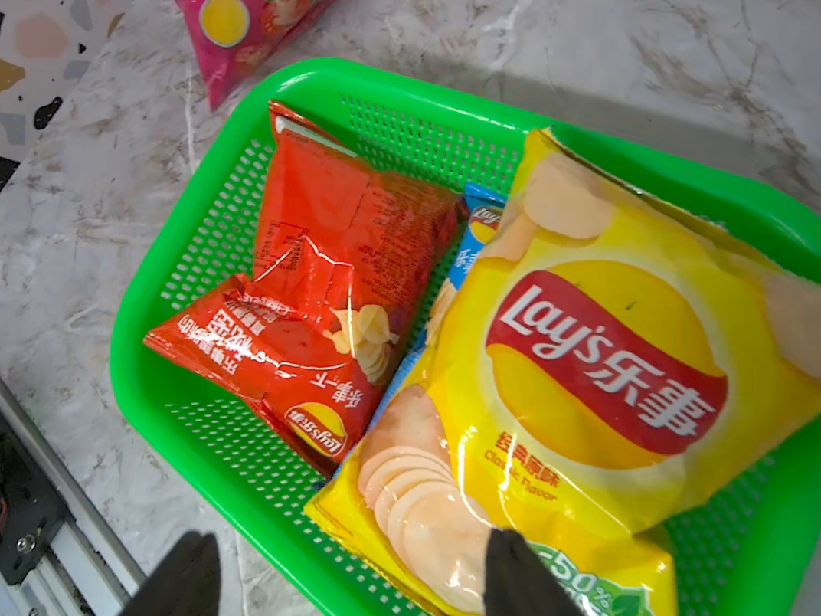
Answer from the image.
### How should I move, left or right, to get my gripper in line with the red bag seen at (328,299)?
Left.

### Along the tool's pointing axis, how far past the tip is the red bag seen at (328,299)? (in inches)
8.7 in.

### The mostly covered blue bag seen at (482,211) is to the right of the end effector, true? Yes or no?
Yes.

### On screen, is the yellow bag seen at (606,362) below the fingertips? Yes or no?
No.

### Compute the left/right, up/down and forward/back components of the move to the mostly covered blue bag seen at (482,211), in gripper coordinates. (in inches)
Right 3.1 in, down 1.2 in, forward 9.5 in.

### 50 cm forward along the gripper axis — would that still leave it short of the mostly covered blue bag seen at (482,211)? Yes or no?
No.

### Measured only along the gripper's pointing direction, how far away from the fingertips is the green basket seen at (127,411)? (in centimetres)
19.1 cm.

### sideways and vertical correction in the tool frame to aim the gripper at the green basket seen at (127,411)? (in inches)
Left 5.7 in, down 5.5 in.

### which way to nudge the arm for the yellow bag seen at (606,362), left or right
Right.

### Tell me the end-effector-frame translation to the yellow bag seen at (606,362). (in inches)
Right 3.7 in, down 1.1 in, forward 3.7 in.

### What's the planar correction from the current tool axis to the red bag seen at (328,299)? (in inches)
Left 0.7 in, down 3.1 in.

